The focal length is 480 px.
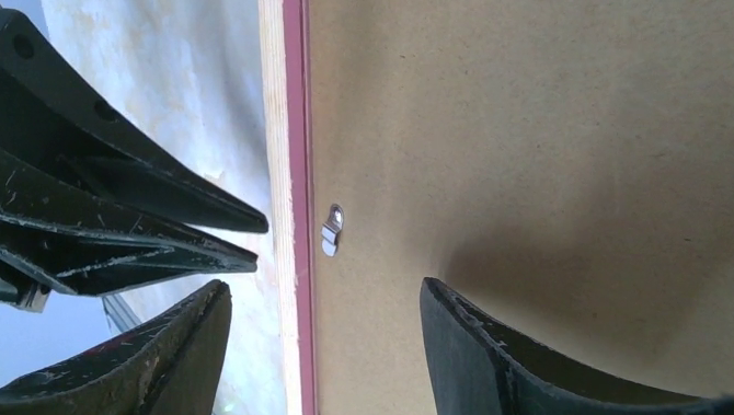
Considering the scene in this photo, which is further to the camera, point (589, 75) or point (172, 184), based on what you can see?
point (172, 184)

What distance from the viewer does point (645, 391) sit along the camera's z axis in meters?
0.07

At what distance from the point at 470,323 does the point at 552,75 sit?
58mm

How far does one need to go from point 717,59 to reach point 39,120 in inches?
7.43

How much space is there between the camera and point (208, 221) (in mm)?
205

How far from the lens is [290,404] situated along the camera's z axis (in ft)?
0.81

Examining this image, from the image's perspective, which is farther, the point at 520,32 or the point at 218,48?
the point at 218,48

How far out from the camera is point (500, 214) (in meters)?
0.13

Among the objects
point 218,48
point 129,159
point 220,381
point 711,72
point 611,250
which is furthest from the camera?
point 220,381

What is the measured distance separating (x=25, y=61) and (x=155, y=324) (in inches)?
4.15

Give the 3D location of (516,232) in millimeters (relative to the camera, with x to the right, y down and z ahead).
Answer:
(39, 7, 127)

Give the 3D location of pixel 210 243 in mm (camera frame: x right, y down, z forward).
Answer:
(-61, 14, 181)

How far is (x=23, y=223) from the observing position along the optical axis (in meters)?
0.14

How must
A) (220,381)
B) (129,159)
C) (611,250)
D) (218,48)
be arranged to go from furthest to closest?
(220,381)
(218,48)
(129,159)
(611,250)

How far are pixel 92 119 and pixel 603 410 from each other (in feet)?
0.57

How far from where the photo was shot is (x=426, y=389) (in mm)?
172

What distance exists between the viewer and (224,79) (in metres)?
0.23

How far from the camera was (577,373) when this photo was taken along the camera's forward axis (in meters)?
0.08

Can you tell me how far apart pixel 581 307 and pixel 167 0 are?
24.9 cm

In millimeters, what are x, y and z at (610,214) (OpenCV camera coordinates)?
(54, 2, 108)

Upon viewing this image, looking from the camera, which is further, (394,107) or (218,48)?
(218,48)

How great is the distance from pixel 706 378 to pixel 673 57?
0.07 m

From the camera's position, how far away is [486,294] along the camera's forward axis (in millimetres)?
140
